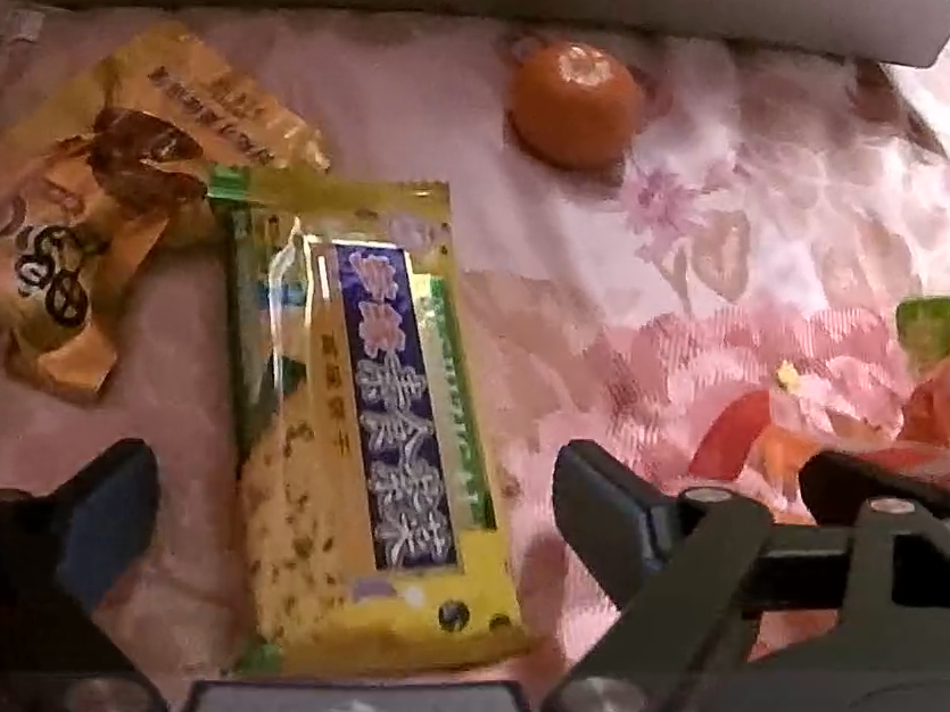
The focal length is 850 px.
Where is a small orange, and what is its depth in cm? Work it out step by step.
Position in the image: (576, 101)
Edge pixels: (510, 93), (638, 119)
Size in pixels = √((638 − 510)² + (119 − 93)²) = 131 px
Physical size ≈ 3.5 cm
Distance = focal length × physical size ÷ size in pixels = 850 × 3.5 ÷ 131 = 22.7 cm
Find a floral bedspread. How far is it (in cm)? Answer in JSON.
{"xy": [864, 213], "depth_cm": 22.4}
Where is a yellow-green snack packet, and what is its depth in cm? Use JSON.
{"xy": [363, 440], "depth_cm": 15.1}
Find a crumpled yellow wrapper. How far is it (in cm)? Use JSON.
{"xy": [124, 190], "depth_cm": 18.5}
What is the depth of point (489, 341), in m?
0.187
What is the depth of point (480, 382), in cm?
18.1
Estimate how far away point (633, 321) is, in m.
0.193
